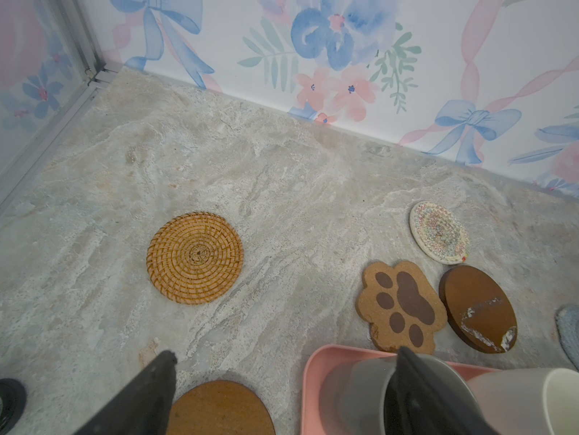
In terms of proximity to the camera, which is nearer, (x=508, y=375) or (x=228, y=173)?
(x=508, y=375)

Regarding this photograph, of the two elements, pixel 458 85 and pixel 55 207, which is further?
pixel 458 85

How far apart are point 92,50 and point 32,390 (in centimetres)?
45.0

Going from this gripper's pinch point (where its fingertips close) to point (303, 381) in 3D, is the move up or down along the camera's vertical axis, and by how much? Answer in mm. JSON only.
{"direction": "down", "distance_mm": 99}

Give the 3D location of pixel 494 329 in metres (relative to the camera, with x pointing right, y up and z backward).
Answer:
(0.263, -0.135, -0.320)

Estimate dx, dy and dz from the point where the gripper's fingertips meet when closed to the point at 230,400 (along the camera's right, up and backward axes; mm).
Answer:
(-52, -105, -125)

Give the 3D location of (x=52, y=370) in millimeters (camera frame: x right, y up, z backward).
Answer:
(-208, -125, -205)

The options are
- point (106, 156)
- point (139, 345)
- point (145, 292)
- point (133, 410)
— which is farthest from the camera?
point (106, 156)

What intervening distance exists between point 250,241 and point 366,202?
0.194 metres

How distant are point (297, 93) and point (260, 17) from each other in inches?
4.70

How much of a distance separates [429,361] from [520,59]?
44.3 centimetres

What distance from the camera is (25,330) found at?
21.3 centimetres

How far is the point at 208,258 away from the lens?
0.914ft

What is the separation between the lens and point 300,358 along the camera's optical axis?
25.8cm

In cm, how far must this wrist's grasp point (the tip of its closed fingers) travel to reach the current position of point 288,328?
18.6

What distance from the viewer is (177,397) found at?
0.719 ft

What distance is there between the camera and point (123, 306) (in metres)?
0.240

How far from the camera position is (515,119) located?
1.466 feet

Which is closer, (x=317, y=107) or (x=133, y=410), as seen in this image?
(x=133, y=410)

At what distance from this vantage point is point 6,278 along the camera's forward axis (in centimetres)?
22.7

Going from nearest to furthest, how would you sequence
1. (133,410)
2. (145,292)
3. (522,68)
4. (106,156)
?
1. (133,410)
2. (145,292)
3. (106,156)
4. (522,68)

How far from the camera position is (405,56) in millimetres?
382

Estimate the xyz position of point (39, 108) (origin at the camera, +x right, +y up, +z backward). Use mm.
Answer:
(-369, 151, -349)

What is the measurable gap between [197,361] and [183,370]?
0.54 inches

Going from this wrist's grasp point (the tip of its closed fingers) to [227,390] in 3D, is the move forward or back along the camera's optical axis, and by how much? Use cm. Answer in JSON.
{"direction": "forward", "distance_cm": 12.8}

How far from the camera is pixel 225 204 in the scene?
12.69 inches

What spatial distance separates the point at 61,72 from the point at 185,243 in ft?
1.148
